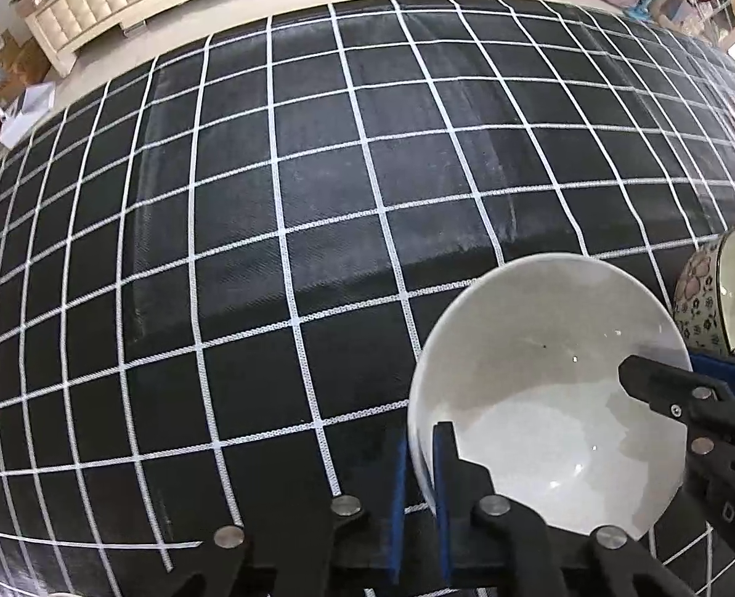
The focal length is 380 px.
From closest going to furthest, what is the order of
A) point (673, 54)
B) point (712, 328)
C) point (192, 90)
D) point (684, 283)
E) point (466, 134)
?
point (712, 328), point (684, 283), point (466, 134), point (192, 90), point (673, 54)

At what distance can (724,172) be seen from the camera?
0.200 metres

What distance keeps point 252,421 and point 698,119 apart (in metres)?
0.422

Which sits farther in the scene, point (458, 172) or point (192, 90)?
point (192, 90)

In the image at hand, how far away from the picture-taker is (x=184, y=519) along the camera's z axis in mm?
145

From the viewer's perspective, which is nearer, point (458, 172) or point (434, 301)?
point (434, 301)

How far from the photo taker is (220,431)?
0.516 ft

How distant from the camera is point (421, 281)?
175 millimetres

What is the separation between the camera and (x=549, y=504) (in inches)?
4.92

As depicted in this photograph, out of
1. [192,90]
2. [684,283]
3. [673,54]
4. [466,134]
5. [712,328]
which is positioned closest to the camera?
[712,328]

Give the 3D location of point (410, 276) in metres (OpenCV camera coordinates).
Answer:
(0.020, -0.010, 0.176)

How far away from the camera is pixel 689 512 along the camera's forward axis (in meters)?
0.131

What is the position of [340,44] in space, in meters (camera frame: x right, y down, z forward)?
(-0.026, -0.184, 0.229)

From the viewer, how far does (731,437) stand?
0.235 ft

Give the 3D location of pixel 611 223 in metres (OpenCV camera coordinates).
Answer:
(0.139, -0.047, 0.183)

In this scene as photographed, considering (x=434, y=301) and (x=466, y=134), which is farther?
(x=466, y=134)

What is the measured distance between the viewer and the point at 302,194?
0.624 feet

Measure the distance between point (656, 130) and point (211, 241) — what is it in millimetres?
318

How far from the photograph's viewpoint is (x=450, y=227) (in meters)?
0.183

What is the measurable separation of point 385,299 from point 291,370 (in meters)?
0.053

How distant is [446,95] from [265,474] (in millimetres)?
234

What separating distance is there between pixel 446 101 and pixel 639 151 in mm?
142

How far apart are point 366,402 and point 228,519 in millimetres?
88
